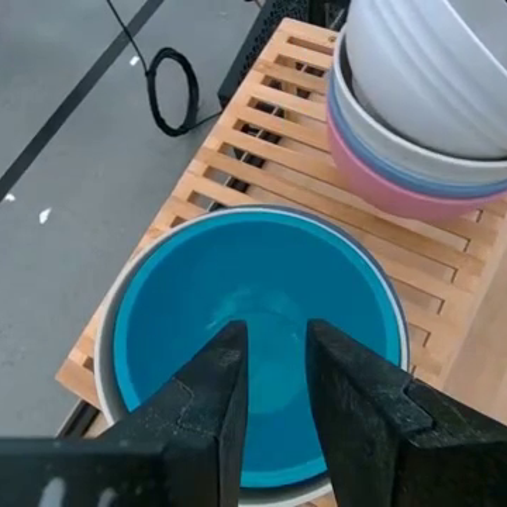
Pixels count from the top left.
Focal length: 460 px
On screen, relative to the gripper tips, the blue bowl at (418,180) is higher.
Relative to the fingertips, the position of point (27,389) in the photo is lower.
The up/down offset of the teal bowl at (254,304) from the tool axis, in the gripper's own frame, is 7.4 cm down.
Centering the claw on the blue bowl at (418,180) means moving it 9.4 cm right and 0.6 cm up.
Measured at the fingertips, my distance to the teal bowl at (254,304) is 18.7 cm.
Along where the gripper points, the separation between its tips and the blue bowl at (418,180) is 17.4 cm.
